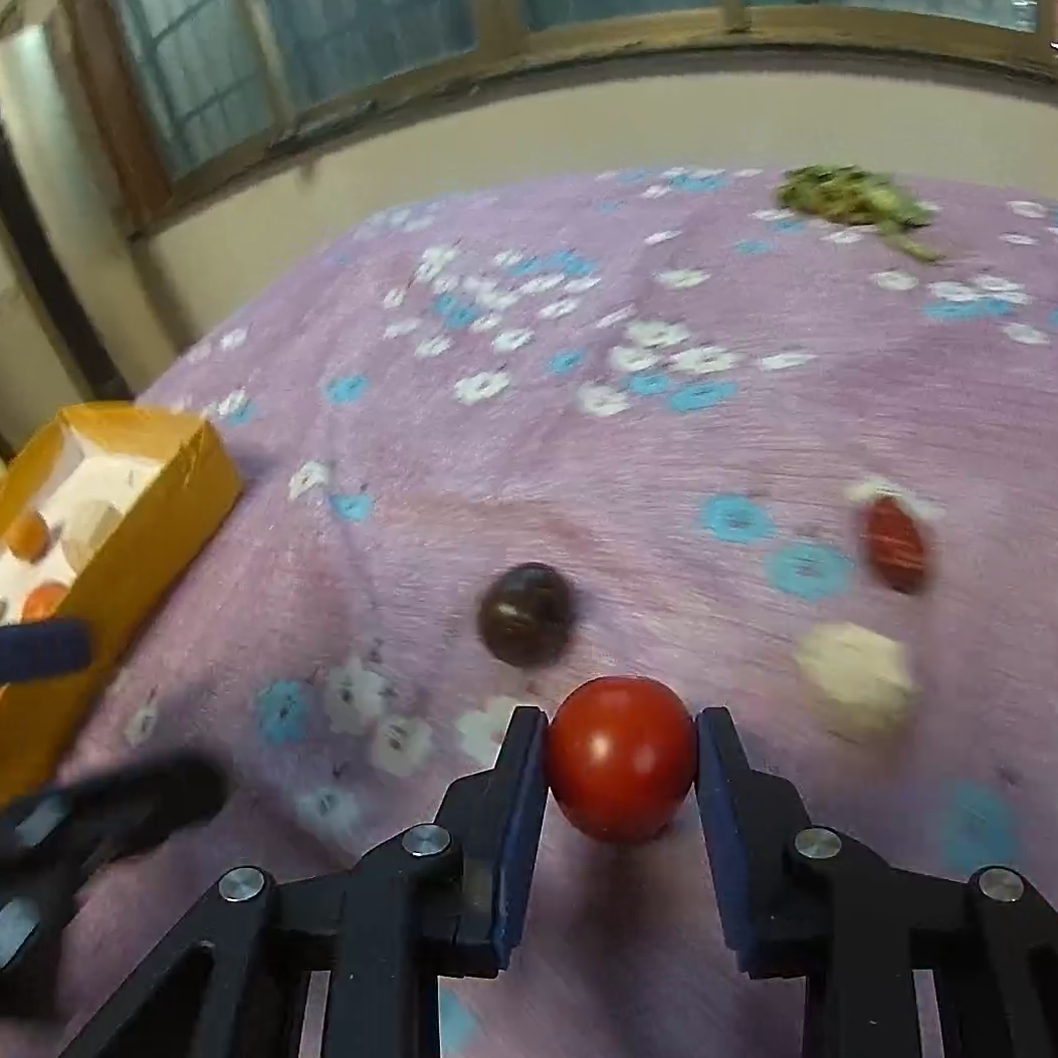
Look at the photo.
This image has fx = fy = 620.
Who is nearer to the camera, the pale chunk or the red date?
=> pale chunk
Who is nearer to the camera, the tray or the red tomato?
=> red tomato
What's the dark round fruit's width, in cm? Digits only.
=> 2.6
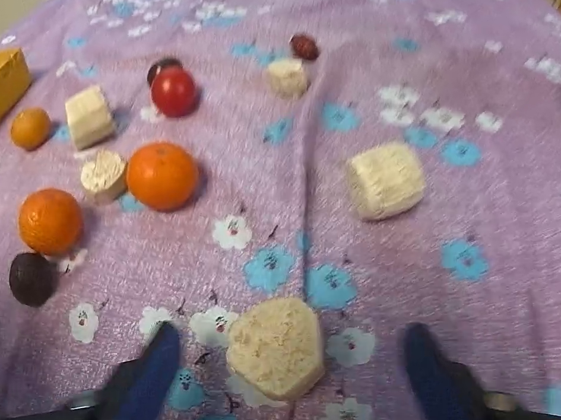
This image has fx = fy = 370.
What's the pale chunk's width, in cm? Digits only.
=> 2.9
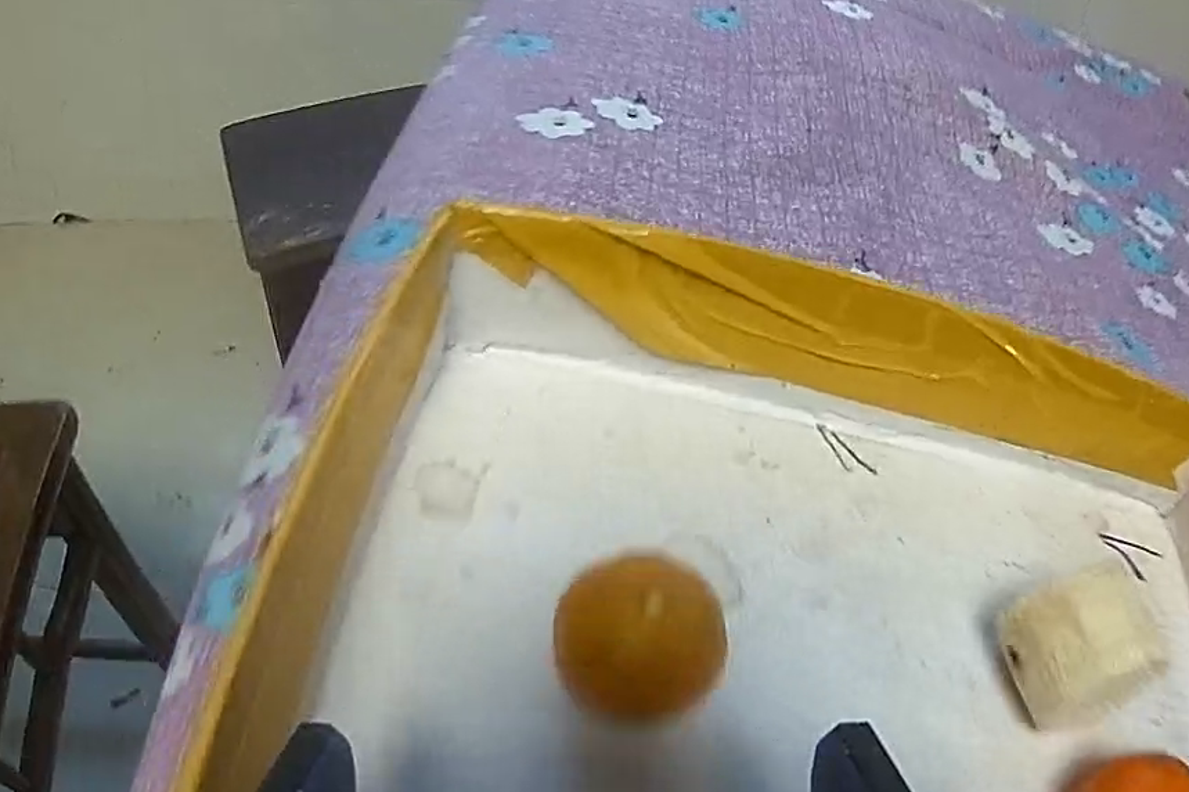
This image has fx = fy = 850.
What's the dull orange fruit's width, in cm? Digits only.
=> 3.2
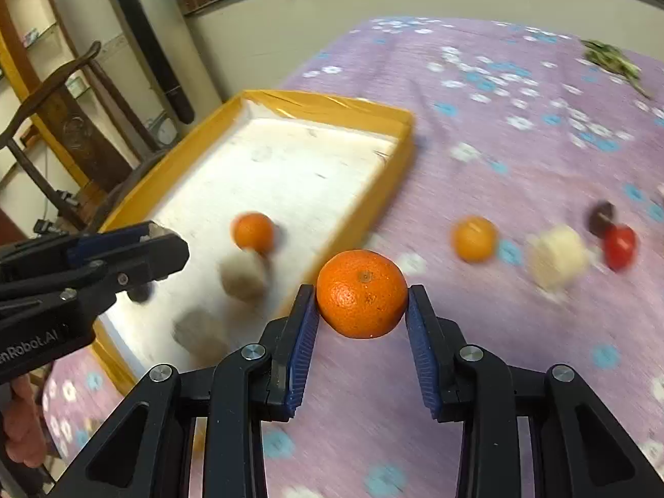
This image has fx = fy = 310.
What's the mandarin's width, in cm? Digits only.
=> 3.3
